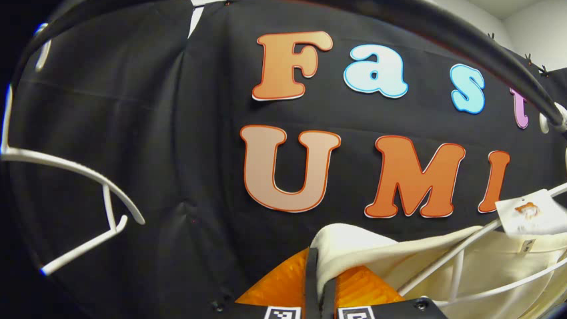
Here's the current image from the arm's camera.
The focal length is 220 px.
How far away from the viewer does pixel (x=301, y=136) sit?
approximately 67.8cm
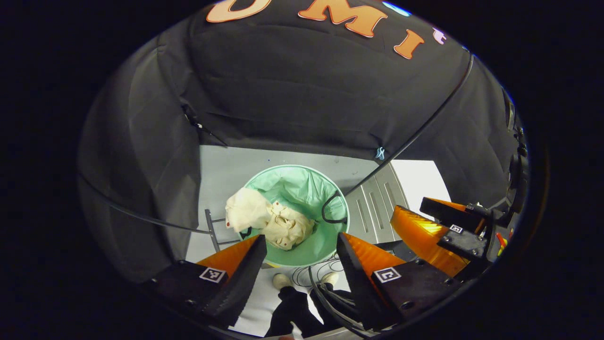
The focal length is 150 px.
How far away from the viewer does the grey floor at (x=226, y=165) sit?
approximately 103.5cm
